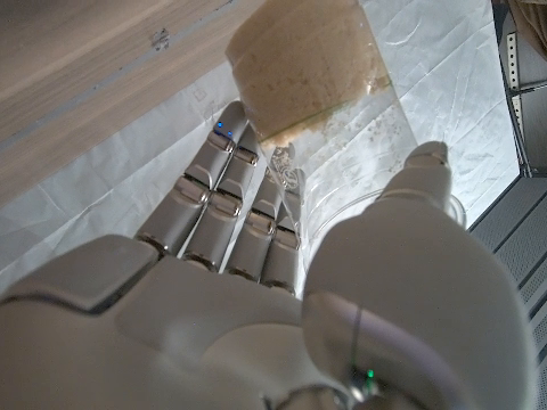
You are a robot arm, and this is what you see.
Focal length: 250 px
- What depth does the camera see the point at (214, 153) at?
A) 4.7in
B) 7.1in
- A
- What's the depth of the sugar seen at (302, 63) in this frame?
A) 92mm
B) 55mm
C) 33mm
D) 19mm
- A
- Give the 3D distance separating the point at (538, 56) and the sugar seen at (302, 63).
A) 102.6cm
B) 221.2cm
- B
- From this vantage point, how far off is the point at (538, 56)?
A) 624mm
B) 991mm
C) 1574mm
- C
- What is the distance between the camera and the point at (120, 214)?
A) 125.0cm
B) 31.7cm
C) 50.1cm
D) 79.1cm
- C
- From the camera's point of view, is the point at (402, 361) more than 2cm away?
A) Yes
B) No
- A
